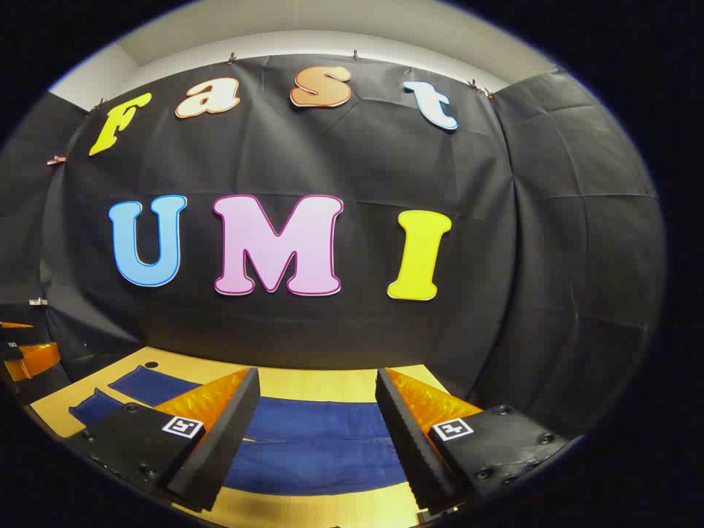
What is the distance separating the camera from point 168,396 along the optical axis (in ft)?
1.31

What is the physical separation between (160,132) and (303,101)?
1.417 feet

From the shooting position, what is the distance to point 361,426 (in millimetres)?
432

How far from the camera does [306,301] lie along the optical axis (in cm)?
62.7

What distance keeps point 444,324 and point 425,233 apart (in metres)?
0.35

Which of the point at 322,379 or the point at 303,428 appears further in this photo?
the point at 322,379

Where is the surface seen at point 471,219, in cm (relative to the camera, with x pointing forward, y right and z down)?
(63.2, 36.2, -14.9)

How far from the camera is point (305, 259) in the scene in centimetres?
58.7

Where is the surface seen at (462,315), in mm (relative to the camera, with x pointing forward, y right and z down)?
(723, 382, 192)

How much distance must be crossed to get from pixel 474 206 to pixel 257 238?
625 mm

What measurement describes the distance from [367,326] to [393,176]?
48.6 centimetres

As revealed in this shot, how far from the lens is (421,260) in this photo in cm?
64.7

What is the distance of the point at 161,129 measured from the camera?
40.3 cm

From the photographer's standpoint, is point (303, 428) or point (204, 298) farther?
point (204, 298)

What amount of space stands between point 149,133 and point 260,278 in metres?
0.64

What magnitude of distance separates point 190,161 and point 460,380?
128.4cm

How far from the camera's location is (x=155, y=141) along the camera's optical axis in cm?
41.1

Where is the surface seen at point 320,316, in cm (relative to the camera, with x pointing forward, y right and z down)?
(64.9, -8.6, 16.9)

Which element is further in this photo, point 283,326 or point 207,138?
point 283,326

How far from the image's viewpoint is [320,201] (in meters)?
0.55

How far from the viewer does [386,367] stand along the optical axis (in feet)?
2.48
